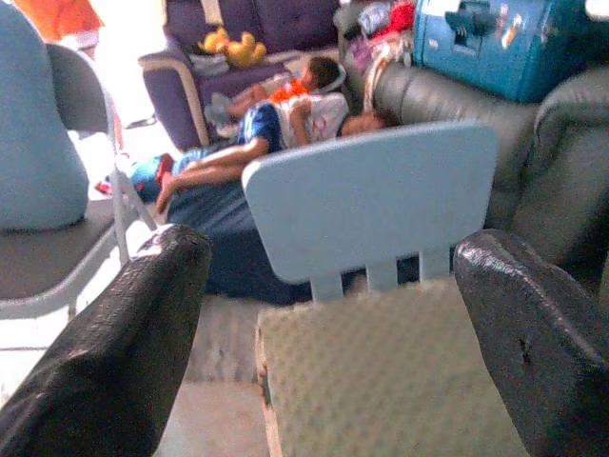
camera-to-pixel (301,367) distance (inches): 19.8
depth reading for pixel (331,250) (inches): 22.1
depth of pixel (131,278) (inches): 2.8
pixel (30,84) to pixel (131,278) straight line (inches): 35.3
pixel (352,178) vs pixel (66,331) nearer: pixel (66,331)
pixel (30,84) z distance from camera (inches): 29.4
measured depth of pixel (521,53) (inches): 37.8
